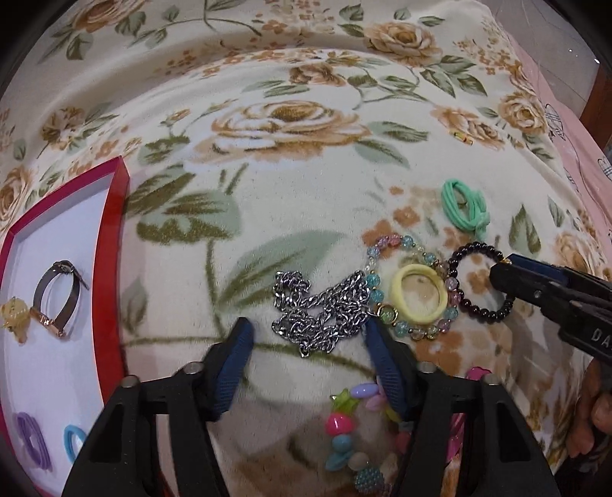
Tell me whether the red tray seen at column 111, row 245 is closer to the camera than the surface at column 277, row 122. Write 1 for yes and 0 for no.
1
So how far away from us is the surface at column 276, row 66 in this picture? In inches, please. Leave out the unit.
10.4
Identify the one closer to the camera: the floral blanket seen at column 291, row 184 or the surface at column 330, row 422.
surface at column 330, row 422
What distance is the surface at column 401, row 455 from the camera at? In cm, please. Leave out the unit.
7.8
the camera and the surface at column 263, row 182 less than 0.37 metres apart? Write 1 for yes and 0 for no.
1
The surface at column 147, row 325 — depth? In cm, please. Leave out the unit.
11.0
